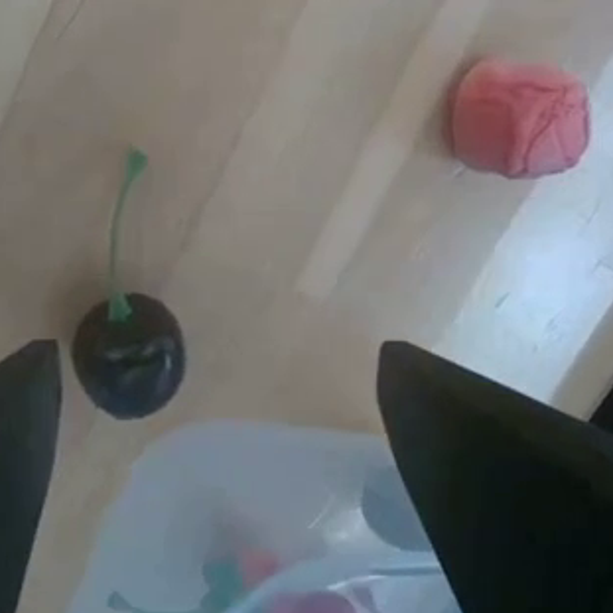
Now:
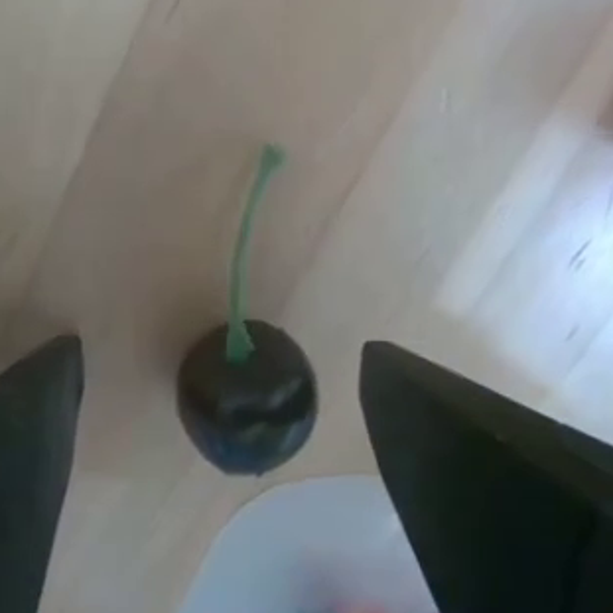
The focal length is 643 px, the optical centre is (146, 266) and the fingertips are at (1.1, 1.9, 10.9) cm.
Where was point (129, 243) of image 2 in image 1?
[31, 228]
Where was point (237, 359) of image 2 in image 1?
[117, 320]
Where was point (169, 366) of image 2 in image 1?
[69, 331]
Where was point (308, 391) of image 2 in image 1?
[181, 347]
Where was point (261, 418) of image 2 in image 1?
[136, 364]
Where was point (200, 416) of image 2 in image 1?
[93, 367]
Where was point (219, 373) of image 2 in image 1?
[103, 330]
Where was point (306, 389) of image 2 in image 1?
[179, 346]
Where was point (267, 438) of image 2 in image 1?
[143, 382]
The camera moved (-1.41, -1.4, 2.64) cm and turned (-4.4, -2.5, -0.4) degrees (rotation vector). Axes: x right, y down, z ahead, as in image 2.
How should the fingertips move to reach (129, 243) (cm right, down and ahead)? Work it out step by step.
Match in image 1: (31, 228)
Lens distortion: small
Corrected for the turn = (31, 228) rotated by (4.4, 2.5, 0.4) degrees = (59, 178)
Disparity in x = 59 − 129 = -70 px
Pixels from centre = 59 − 146 = -87 px
Depth = (focal length × move right − pixels from centre × move ahead) ÷ disparity = (643 × (-1.41) − (-87) × 2.64) ÷ (-70) = (-906.63 − (-229.68)) ÷ (-70) = -676.95 ÷ (-70) = 9.7 cm
Right of the camera = (x − centre x) × depth ÷ focal length = (129 − 146) × 9.7 ÷ 643 = -0.3 cm
Down from the camera = (y − centre y) × depth ÷ focal length = (243 − 266) × 9.7 ÷ 643 = -0.3 cm
Offset = (right, down, depth) − fingertips = (-0.3, -0.3, 9.7) − (1.1, 1.9, 10.9) = (-1.4, -2.2, -1.2) cm
Between the fingers? no
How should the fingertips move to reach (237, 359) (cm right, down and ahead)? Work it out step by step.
Match in image 1: (117, 320)
Lens distortion: small
Corrected for the turn = (117, 320) rotated by (4.4, 2.5, 0.4) degrees = (145, 270)
Disparity in x = 145 − 237 = -92 px
Pixels from centre = 145 − 146 = -1 px
Depth = (focal length × move right − pixels from centre × move ahead) ÷ disparity = (643 × (-1.41) − (-1) × 2.64) ÷ (-92) = (-906.63 − (-2.64)) ÷ (-92) = -903.99 ÷ (-92) = 9.8 cm
Right of the camera = (x − centre x) × depth ÷ focal length = (237 − 146) × 9.8 ÷ 643 = 1.4 cm
Down from the camera = (y − centre y) × depth ÷ focal length = (359 − 266) × 9.8 ÷ 643 = 1.4 cm
Offset = (right, down, depth) − fingertips = (1.4, 1.4, 9.8) − (1.1, 1.9, 10.9) = (0.3, -0.5, -1.1) cm
Between the fingers? yes
